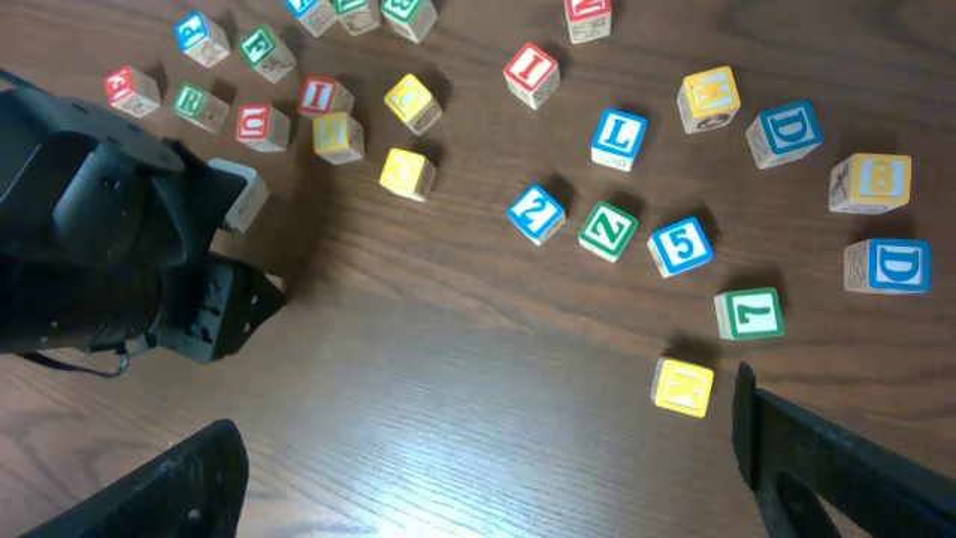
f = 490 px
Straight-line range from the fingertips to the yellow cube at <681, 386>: 0.250 metres.
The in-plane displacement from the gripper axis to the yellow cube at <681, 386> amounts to 0.130 metres to the right and 0.124 metres down.
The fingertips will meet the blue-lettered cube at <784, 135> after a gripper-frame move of 0.197 metres to the right, 0.020 metres up and 0.242 metres forward.
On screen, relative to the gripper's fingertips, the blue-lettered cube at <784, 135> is higher.
